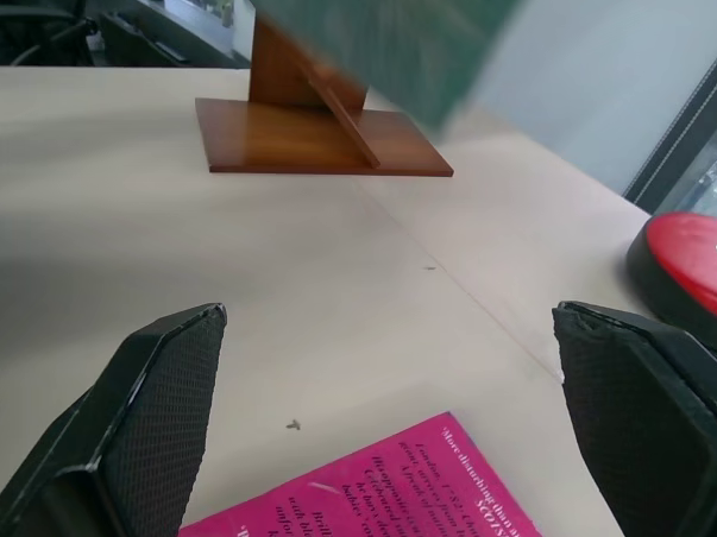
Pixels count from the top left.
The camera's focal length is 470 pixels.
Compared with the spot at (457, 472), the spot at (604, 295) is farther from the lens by one hundred eighty-three millimetres.
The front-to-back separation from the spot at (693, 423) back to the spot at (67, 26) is nine hundred sixteen millimetres.
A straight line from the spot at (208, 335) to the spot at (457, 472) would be two hundred seven millimetres long.
